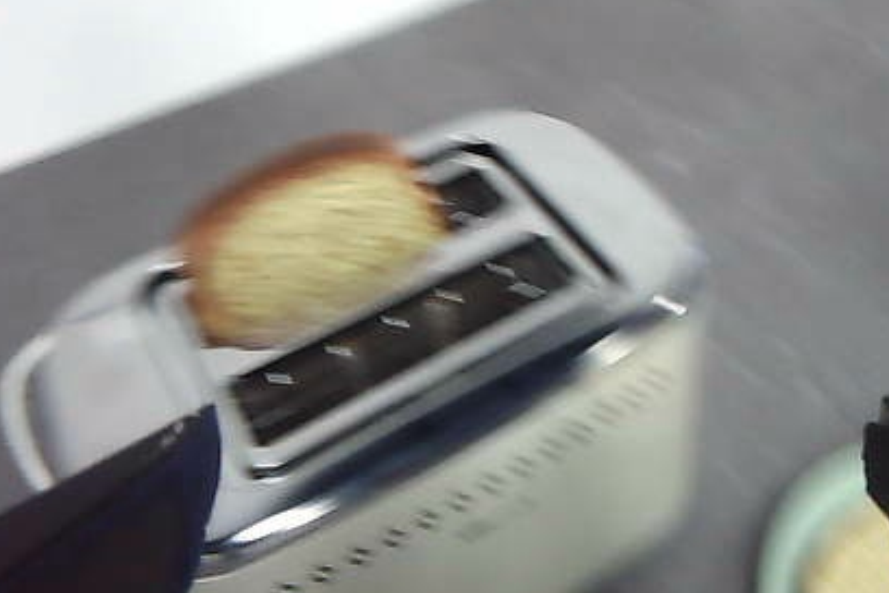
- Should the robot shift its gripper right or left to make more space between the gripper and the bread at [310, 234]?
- Right.
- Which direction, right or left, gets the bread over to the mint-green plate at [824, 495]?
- Right.
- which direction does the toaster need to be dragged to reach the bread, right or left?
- Left.
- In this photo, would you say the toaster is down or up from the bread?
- Down.
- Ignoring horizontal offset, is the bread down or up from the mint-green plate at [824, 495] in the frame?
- Up.
